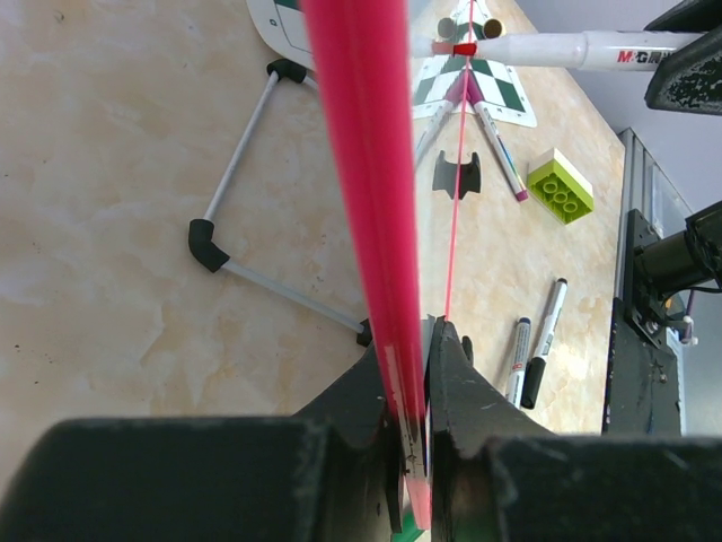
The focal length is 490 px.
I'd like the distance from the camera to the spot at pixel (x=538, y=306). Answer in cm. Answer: 39.2
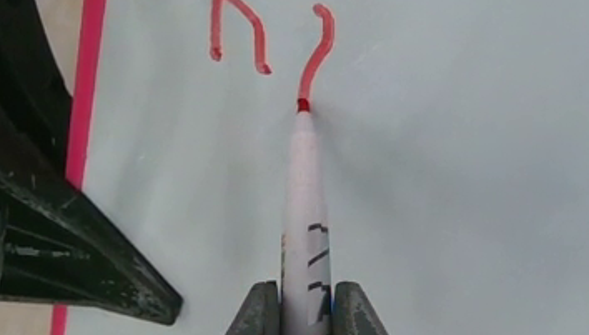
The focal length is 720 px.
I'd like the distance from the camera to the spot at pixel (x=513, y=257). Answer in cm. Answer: 19.9
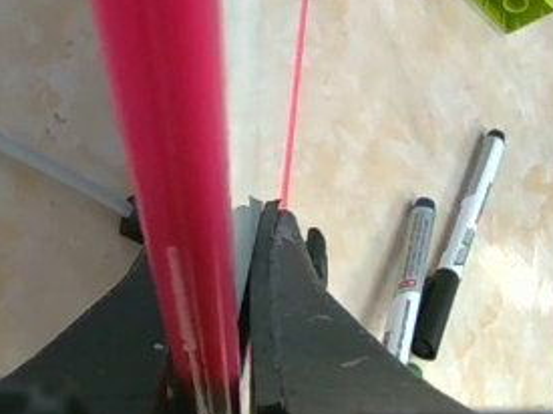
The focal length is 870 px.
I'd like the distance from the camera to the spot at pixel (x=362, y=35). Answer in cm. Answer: 39.6
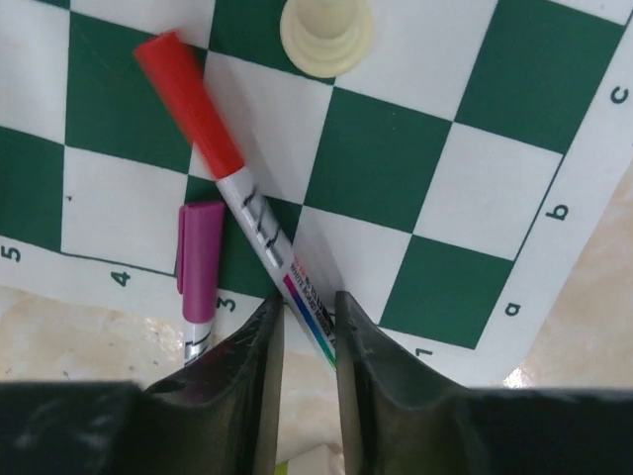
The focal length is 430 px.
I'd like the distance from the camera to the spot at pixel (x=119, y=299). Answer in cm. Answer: 15.2
